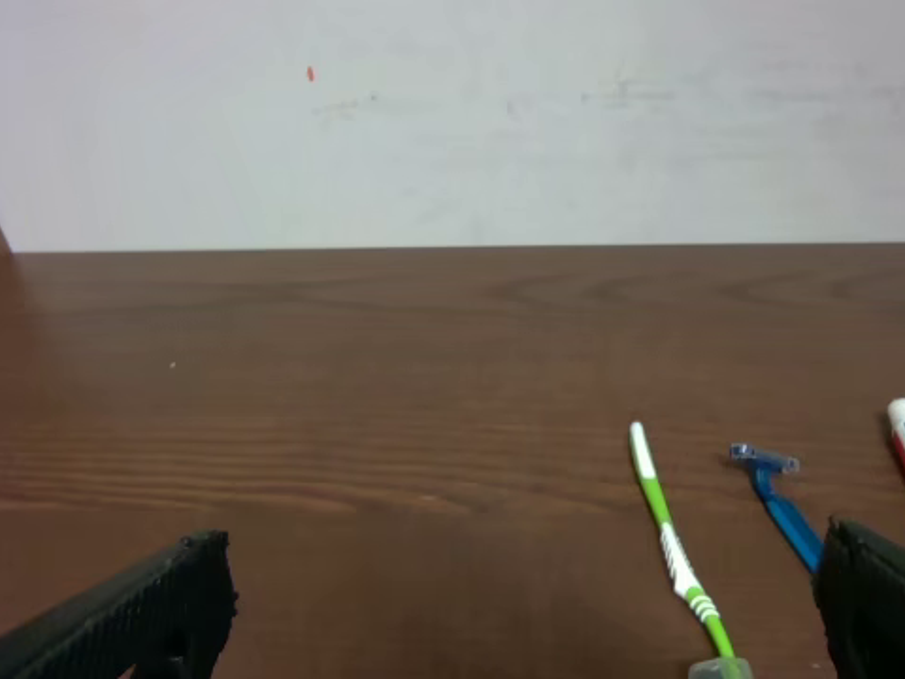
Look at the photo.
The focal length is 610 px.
On which side of the gripper does the green-and-white toothbrush at (x=692, y=595) appear in the picture, right or left?
right
In the photo, which way is toward the green-and-white toothbrush at (x=692, y=595) for the gripper, vertically speaking?
down
